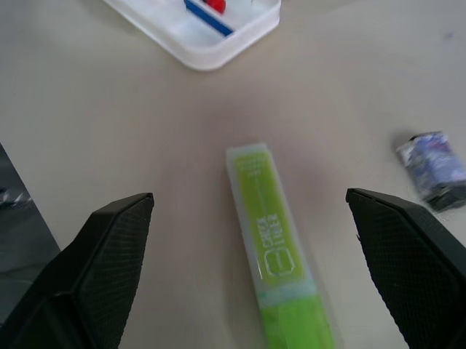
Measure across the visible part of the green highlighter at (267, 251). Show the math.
Physical size: about 2.5 cm
Opposite edges: (248, 256), (299, 244)
Size in pixels = sqrt((299 - 248)^2 + (256 - 244)^2) = 52 px
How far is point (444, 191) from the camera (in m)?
0.15
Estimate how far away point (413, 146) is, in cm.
16.5
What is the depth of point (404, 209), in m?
0.07
